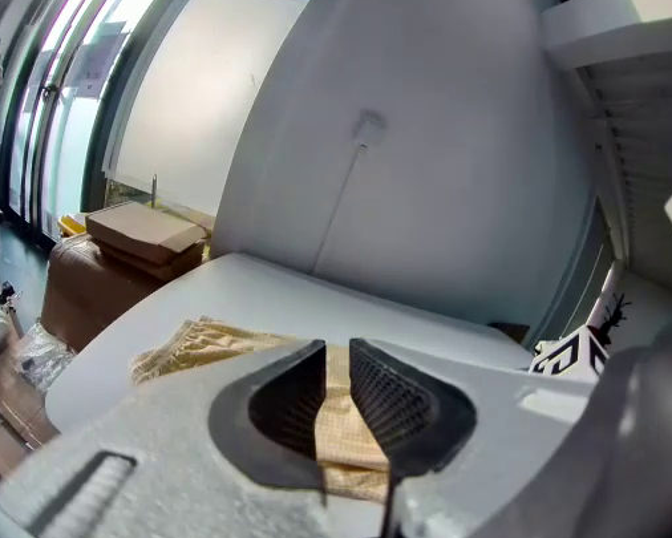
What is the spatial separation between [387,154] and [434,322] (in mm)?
589

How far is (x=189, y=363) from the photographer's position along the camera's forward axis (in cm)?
20.5

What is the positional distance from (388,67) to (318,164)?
0.423 metres

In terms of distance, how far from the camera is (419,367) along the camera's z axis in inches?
2.83

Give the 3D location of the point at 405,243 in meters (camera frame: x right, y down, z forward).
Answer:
(0.256, -0.090, 0.706)

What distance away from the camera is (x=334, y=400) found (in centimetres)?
25.1

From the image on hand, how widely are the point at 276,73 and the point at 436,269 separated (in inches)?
35.38

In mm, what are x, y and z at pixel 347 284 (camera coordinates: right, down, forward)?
(41, 58, 726)

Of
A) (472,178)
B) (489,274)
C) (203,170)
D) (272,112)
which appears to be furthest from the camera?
(489,274)

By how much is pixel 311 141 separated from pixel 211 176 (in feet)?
1.726

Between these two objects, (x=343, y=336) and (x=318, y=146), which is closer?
(x=343, y=336)

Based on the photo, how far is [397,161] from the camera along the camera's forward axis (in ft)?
1.934

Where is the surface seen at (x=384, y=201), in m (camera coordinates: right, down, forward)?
(0.164, -0.227, 0.636)

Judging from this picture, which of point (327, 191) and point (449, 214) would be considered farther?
point (449, 214)

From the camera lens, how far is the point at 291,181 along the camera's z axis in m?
0.564

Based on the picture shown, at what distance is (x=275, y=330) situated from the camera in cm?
36.0

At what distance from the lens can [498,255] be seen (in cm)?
82.0

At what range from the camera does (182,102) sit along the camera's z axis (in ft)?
1.908

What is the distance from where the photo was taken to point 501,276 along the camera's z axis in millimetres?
879

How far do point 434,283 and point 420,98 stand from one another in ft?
2.349

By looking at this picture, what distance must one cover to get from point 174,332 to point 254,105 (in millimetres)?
598

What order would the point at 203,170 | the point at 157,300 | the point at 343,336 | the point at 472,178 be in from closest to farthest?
the point at 157,300
the point at 343,336
the point at 472,178
the point at 203,170

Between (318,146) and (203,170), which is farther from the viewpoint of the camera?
(203,170)
